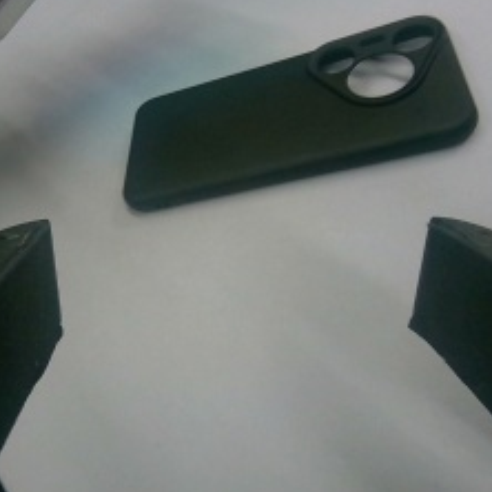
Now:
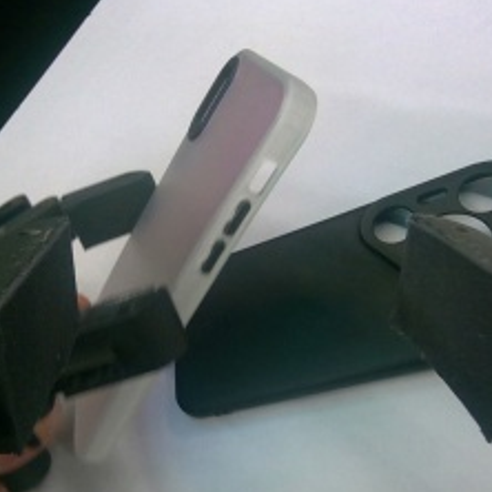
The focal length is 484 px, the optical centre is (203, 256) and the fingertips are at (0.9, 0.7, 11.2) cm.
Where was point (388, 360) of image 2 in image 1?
[327, 153]
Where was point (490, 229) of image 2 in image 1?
[414, 65]
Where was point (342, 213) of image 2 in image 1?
[290, 58]
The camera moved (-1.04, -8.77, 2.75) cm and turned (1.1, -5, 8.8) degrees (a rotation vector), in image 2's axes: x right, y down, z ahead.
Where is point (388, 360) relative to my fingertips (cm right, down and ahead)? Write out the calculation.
Match in image 1: (327, 153)
Lens distortion: small
Corrected for the turn = (327, 153) rotated by (-1.1, 5, -8.8) degrees = (355, 139)
Parallax in y = 139 − 360 = -221 px
Pixels from centre = 139 − 256 = -117 px
Depth = (focal length × move down − pixels from centre × move ahead) / parallax = (484 × (-8.77) − (-117) × 2.75) / (-221) = (-4244.68 − (-321.75)) / (-221) = -3922.93 / (-221) = 17.8 cm
Right of the camera = (x − centre x) × depth / focal length = (388 − 203) × 17.8 / 484 = 6.8 cm
Down from the camera = (y − centre y) × depth / focal length = (360 − 256) × 17.8 / 484 = 3.8 cm
Offset = (right, down, depth) − fingertips = (6.8, 3.8, 17.8) − (0.9, 0.7, 11.2) = (5.9, 3.1, 6.6) cm
If I closed now, would that point be between the fingertips? no
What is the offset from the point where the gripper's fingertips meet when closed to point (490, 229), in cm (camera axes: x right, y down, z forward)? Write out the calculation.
Match in image 1: (414, 65)
Lens distortion: small
Corrected for the turn = (414, 65) rotated by (-1.1, 5, -8.8) degrees = (432, 34)
Parallax in y = 34 − 229 = -195 px
Pixels from centre = 34 − 256 = -222 px
Depth = (focal length × move down − pixels from centre × move ahead) / parallax = (484 × (-8.77) − (-222) × 2.75) / (-195) = (-4244.68 − (-610.5)) / (-195) = -3634.18 / (-195) = 18.6 cm
Right of the camera ≈ 11.2 cm
Down from the camera ≈ -1.1 cm
Offset = (right, down, depth) − fingertips = (11.2, -1.1, 18.6) − (0.9, 0.7, 11.2) = (10.3, -1.8, 7.4) cm
If I closed now, would that point be between the fingertips? no
